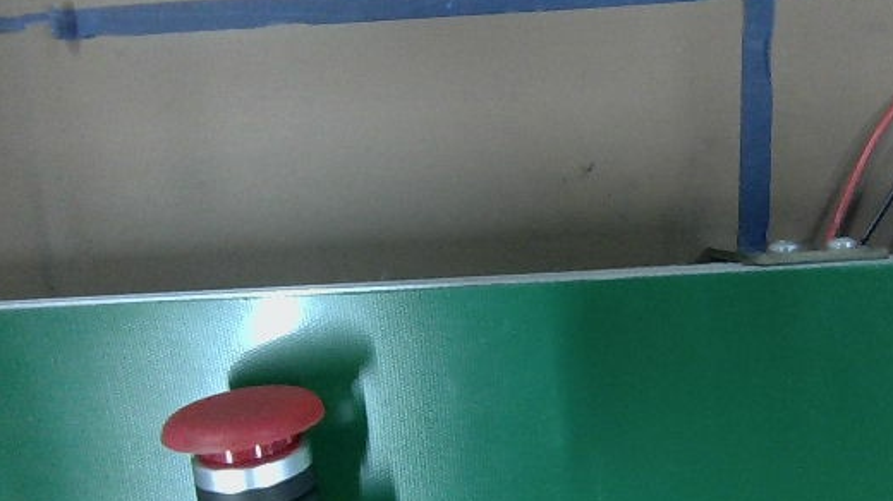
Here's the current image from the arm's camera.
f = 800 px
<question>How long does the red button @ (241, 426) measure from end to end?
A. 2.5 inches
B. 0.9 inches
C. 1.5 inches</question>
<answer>C</answer>
